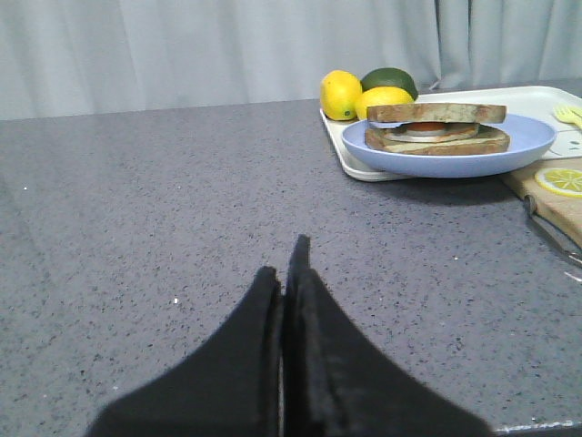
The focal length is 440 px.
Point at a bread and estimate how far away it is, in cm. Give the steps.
Position in the image: (436, 113)
Opposite edges: (367, 112), (506, 112)
Apparent span = 506 - 367 = 139 px
Actual span ~ 14.0 cm
Distance from the camera = focal length * actual span / apparent span = 440 * 14.0 / 139 = 44.3 cm
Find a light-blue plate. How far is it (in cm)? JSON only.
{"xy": [509, 155], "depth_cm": 39.9}
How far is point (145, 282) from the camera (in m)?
0.363
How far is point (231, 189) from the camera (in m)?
0.502
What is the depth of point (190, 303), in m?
0.338
